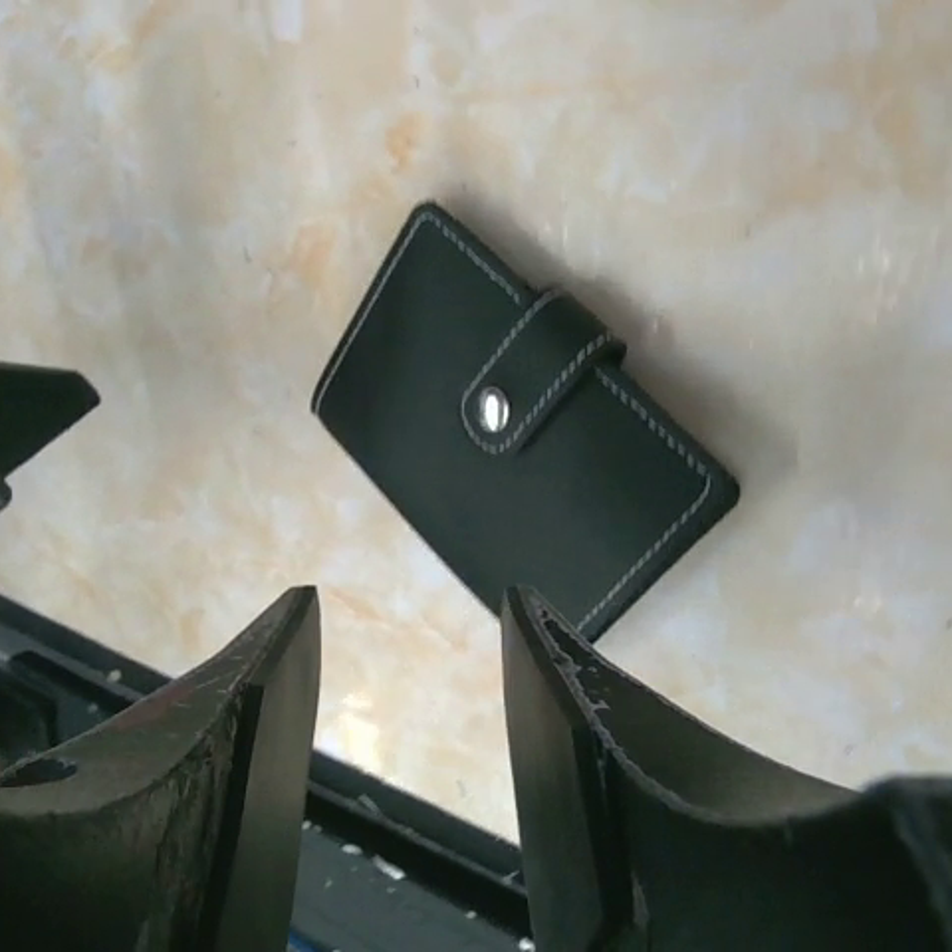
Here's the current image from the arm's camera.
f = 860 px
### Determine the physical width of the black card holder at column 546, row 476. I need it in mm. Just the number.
105

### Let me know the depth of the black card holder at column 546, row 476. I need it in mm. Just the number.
207

